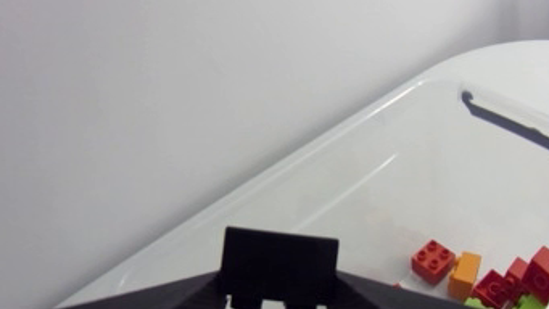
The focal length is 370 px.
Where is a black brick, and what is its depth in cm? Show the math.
Pixel: (277, 267)
Edges: (276, 300), (284, 234)
Size in pixels = √((284 - 276)² + (300 - 234)²) = 66 px
Real size ≈ 1.9 cm
Distance = focal length × real size / size in pixels = 370 × 1.9 / 66 = 10.7 cm
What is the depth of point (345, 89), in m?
0.563
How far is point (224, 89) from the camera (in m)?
0.453
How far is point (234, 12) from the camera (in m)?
0.411
